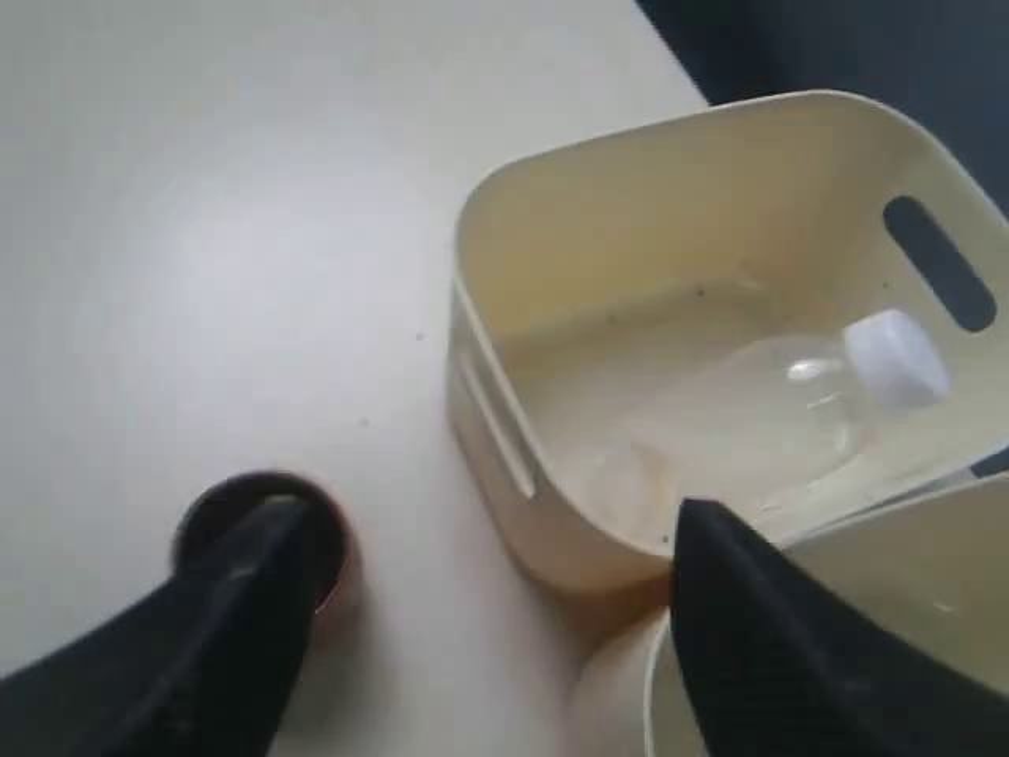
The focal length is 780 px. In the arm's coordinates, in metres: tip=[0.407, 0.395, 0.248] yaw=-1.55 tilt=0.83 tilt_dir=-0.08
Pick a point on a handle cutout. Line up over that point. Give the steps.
Handle cutout: at (975, 314)
Going straight down, the gripper lands at: (425, 675)
Gap right in the picture ≈ 0.266 m
Gap up in the picture ≈ 0.168 m
Picture right, in the arm's axes = (cos(yaw), sin(yaw)) = (cos(-1.55), sin(-1.55)) = (0.021, -1.000)
Picture up, in the arm's axes = (-sin(yaw), cos(yaw)) = (1.000, 0.021)
Move = gap right × picture right + gap up × picture up = 0.266 × (0.021, -1.000) + 0.168 × (1.000, 0.021) = (0.174, -0.262) m
Goal = tip + move = (0.407, 0.395) + (0.174, -0.262) = (0.581, 0.133) m
Distance to move = √(0.174² + (-0.262)²) = 0.315 m
Lined up to begin with (within 0.02 m)? 0.315 ≥ 0.02, so no
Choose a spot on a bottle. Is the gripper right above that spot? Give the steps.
Bottle: at (779, 413)
Going straight down, the gripper lands at: (425, 675)
Gap right in the picture ≈ 0.193 m
Gap up in the picture ≈ 0.139 m
Picture right, in the arm's axes = (cos(yaw), sin(yaw)) = (cos(-1.55), sin(-1.55)) = (0.021, -1.000)
Picture up, in the arm's axes = (-sin(yaw), cos(yaw)) = (1.000, 0.021)
Move = gap right × picture right + gap up × picture up = 0.193 × (0.021, -1.000) + 0.139 × (1.000, 0.021) = (0.143, -0.190) m
Goal = tip + move = (0.407, 0.395) + (0.143, -0.190) = (0.550, 0.205) m
Distance to move = √(0.143² + (-0.190)²) = 0.238 m
Lined up (within 0.02 m)? 0.238 ≥ 0.02, so no
